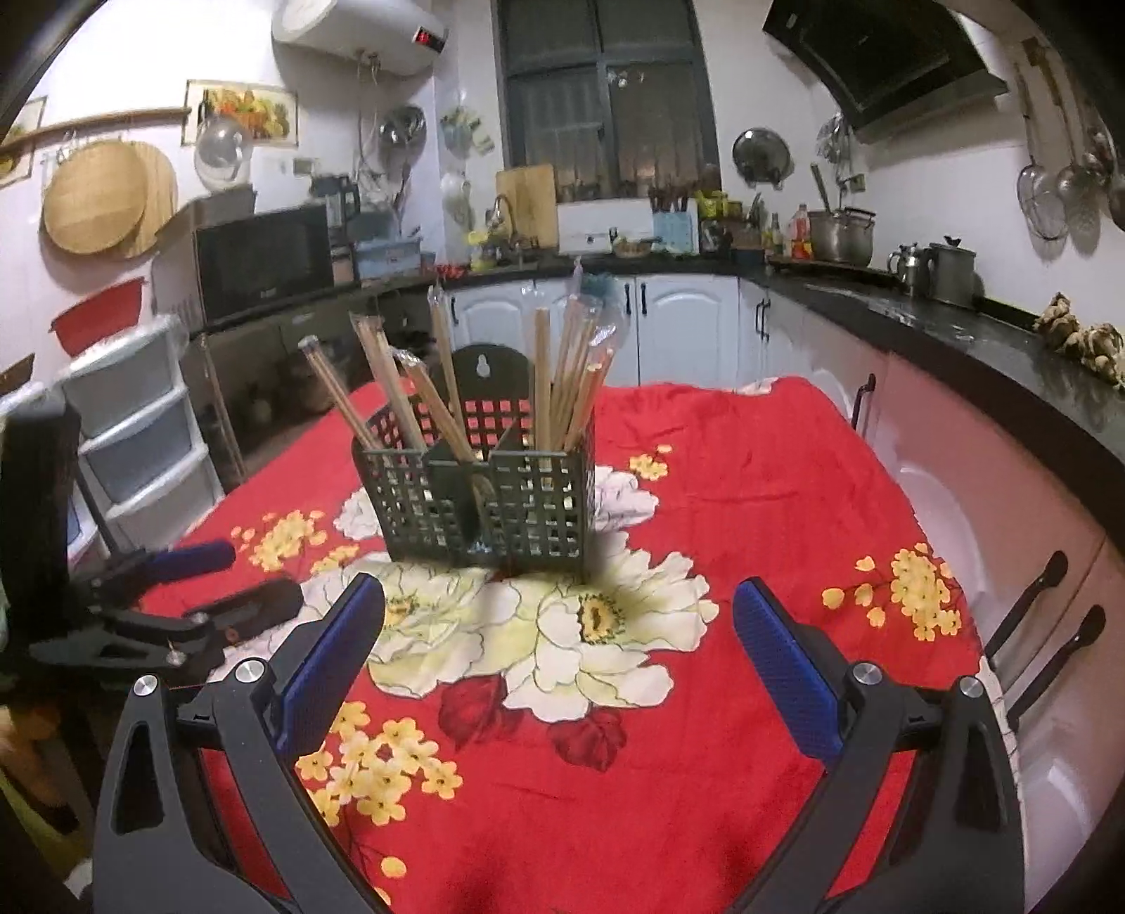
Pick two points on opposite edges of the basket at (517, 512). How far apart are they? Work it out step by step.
Actual size ≈ 17.6 cm
Edge pixels: (465, 565), (484, 344)
Size in the image = √((484 - 465)² + (565 - 344)²) = 222 px
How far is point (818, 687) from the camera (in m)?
0.063
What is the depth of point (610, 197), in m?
1.948
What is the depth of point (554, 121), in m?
1.880
